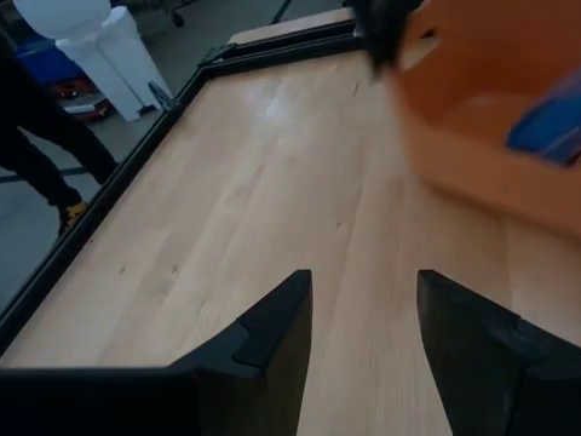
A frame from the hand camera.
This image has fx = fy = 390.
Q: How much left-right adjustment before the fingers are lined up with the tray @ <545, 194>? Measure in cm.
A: right by 13.9 centimetres
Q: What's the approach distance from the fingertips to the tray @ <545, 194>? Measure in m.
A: approximately 0.165 metres
